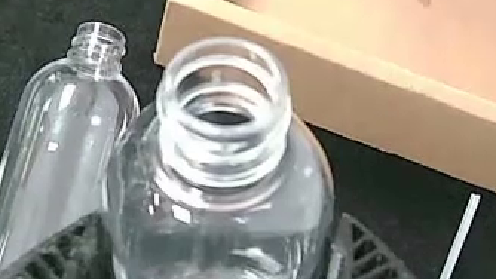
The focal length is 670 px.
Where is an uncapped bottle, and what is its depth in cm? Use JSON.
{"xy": [219, 186], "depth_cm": 11.0}
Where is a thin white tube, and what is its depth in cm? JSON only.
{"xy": [459, 247], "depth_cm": 25.2}
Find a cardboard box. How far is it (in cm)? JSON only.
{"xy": [364, 103], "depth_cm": 23.2}
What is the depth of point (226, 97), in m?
0.11
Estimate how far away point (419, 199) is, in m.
0.26
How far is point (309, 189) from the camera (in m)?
0.12
